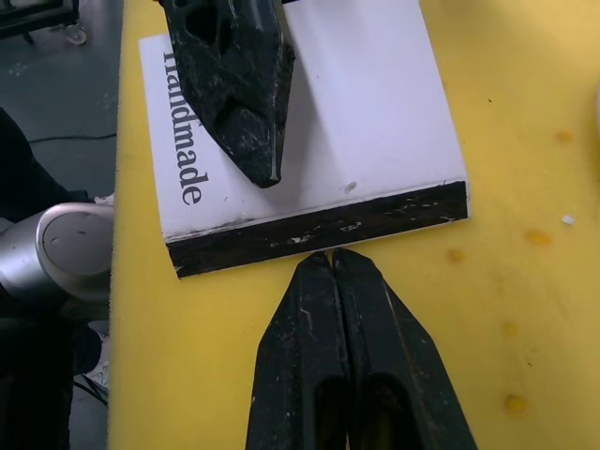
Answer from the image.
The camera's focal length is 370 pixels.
What distance separates the point at [414, 163] from the camera? (in centimetres) Roughly is fine. Write numbers in words.
Answer: ten centimetres
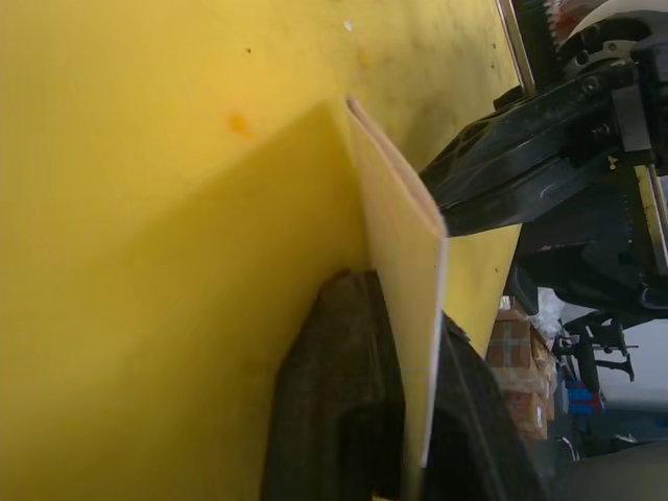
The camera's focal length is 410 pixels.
What distance separates the point at [401, 426] from the camera? (in centimetres) Roughly is fine. Write numbers in words.
Answer: six centimetres
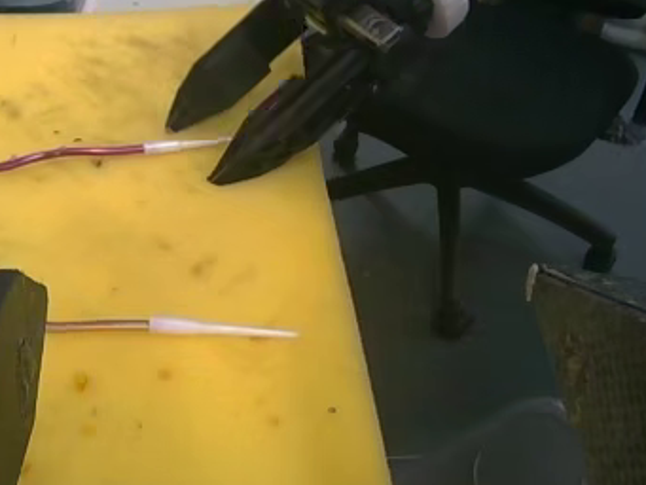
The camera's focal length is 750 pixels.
What distance separates the point at [576, 423] from the camera? (in centimetres) Roughly is fine. Write numbers in words.
Answer: ten centimetres
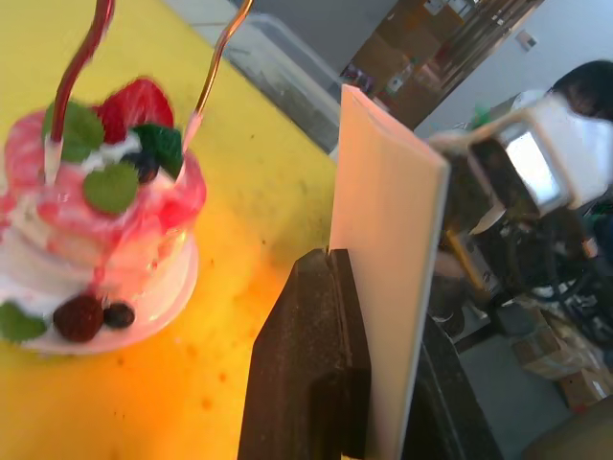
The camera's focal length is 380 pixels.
What distance separates the point at [108, 293] from the camera? (in centimetres) Roughly is fine. Write numbers in words.
Answer: fifteen centimetres
